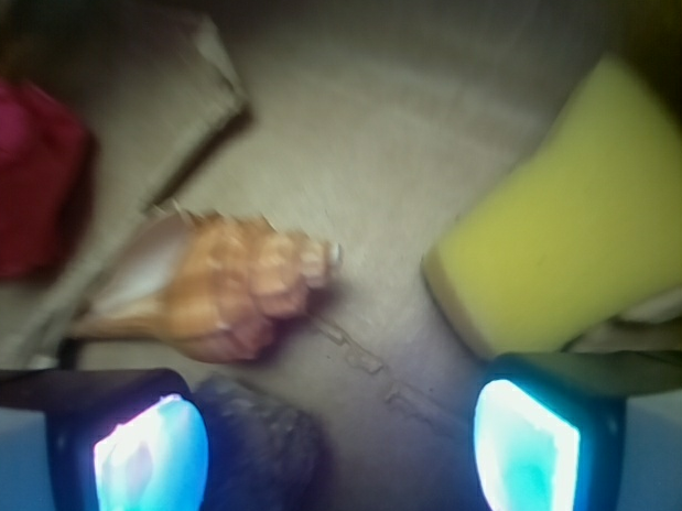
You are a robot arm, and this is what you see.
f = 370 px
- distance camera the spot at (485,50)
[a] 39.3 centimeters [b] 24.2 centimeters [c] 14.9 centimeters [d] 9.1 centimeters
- d
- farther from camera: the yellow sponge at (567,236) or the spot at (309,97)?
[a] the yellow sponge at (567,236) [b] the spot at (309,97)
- b
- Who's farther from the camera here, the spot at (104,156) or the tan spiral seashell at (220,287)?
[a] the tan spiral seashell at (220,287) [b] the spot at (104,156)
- b
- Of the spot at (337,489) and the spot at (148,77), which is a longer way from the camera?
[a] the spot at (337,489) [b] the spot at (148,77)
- b
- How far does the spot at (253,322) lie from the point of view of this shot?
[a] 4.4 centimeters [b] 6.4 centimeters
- b
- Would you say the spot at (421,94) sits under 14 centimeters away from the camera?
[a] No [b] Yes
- b
